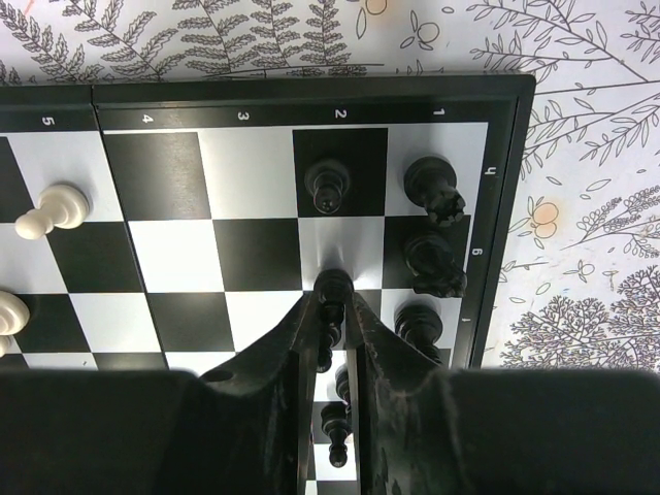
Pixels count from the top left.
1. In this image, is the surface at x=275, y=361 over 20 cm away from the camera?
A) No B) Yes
A) No
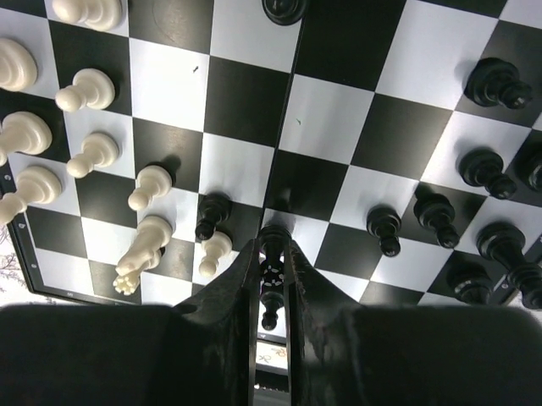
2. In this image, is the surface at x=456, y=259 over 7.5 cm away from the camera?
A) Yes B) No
A) Yes
